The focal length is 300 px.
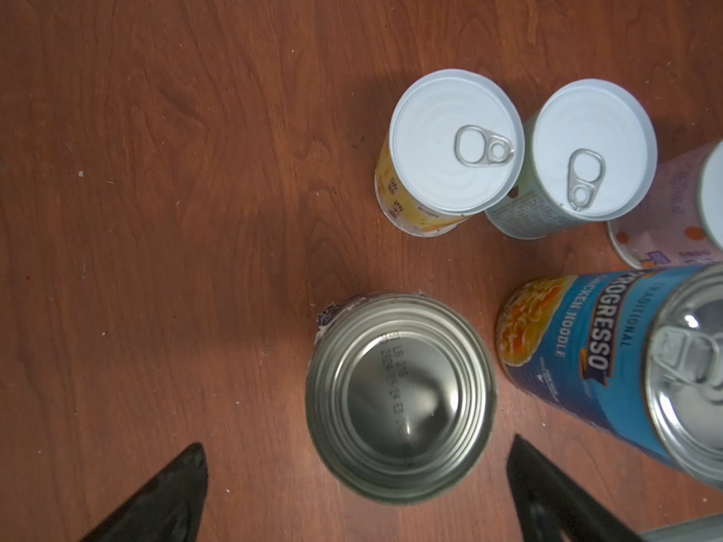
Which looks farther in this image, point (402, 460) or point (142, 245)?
point (142, 245)

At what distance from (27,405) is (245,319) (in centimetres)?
15.0

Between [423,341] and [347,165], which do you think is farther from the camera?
[347,165]

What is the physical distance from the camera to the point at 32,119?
0.208 m

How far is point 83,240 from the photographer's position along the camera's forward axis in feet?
0.674

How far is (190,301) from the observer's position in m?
0.208

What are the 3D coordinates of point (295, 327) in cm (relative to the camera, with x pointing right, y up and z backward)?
(-4.7, -3.8, -21.3)

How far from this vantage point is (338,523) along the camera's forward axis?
0.206m

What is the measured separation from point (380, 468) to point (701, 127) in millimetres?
350

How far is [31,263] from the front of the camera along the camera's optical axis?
7.93 inches

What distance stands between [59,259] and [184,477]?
209 millimetres

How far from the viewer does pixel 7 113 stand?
0.207 metres

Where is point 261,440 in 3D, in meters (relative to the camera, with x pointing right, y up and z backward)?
(-0.069, -0.110, -0.206)

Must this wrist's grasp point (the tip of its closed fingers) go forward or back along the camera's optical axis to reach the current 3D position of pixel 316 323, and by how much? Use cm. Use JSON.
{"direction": "forward", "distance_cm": 12.2}

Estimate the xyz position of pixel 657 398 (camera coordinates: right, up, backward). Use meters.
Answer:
(0.114, -0.046, -0.116)

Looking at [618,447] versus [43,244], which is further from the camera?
[618,447]

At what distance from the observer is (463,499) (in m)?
0.215

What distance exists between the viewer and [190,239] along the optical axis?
0.211m

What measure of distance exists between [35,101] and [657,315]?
0.371m

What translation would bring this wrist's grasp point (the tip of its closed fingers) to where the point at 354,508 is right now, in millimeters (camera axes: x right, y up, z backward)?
(-3, -102, -116)

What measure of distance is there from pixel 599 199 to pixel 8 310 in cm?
37.5

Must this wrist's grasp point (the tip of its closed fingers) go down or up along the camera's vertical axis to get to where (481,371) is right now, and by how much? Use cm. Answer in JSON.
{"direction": "up", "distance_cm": 1.9}

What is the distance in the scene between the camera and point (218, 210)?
21.5 centimetres

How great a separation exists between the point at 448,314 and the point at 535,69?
9.07 inches

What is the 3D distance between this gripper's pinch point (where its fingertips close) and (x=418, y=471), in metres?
0.032
